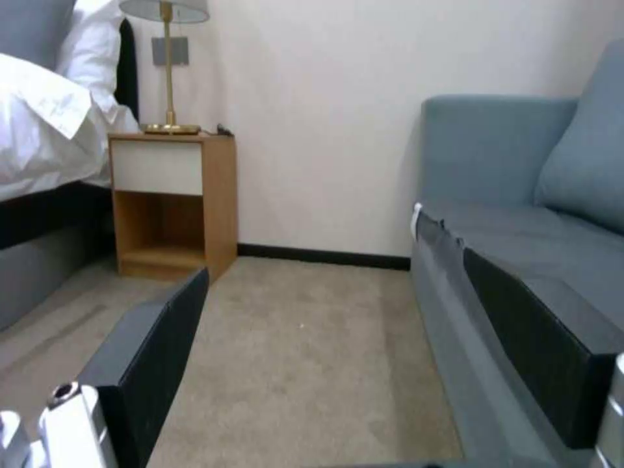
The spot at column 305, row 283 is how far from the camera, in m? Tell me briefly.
1.32 m, roughly.
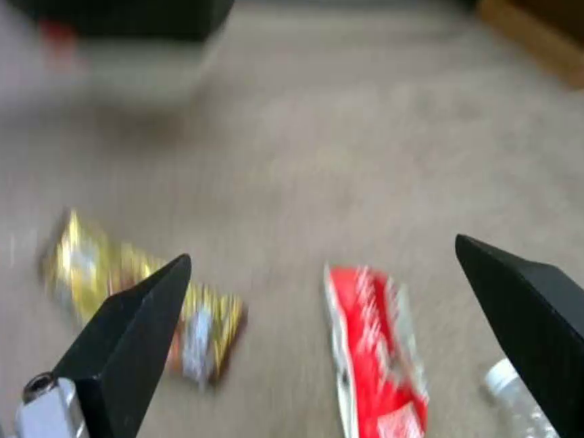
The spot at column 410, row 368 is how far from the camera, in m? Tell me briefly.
0.33 m, roughly.
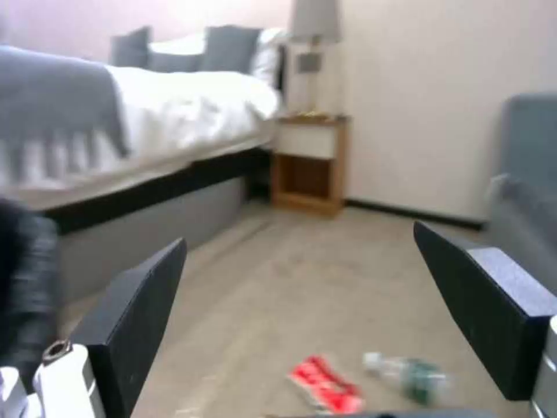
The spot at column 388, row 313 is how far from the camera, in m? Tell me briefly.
0.94 m, roughly.
